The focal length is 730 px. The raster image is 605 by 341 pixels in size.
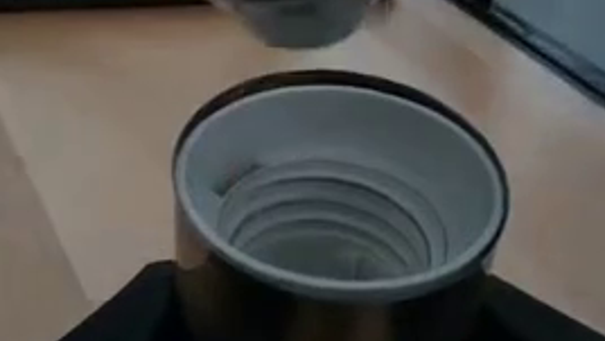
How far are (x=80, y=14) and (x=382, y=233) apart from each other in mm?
215

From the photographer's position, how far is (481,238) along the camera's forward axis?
0.261 ft

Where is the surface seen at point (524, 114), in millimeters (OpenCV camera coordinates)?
(92, -24, 313)

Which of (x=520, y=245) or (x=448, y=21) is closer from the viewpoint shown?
(x=520, y=245)

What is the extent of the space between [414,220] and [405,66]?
228mm

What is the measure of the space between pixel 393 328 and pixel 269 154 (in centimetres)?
3.0

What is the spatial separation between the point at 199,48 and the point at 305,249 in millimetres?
192

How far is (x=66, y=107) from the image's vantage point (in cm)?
23.1

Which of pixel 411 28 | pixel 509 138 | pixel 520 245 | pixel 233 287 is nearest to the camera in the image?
pixel 233 287

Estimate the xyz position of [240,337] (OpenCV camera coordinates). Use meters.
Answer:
(-0.007, 0.018, 0.081)

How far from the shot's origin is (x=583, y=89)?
0.34m

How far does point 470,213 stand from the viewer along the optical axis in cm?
8.7

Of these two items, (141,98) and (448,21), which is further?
(448,21)

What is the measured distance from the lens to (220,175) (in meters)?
0.09

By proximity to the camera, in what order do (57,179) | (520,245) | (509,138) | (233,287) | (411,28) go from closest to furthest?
(233,287), (57,179), (520,245), (509,138), (411,28)

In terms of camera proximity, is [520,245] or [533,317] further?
[520,245]

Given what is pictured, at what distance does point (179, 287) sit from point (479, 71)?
0.875ft

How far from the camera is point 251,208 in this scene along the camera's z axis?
0.322 feet

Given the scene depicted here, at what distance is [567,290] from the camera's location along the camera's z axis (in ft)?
0.75

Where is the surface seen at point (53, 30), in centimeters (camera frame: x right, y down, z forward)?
(-9.3, -5.2, 26.5)

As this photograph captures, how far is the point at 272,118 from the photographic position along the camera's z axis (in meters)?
0.10

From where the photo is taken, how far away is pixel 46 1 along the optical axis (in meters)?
0.27

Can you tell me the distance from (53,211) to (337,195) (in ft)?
0.39
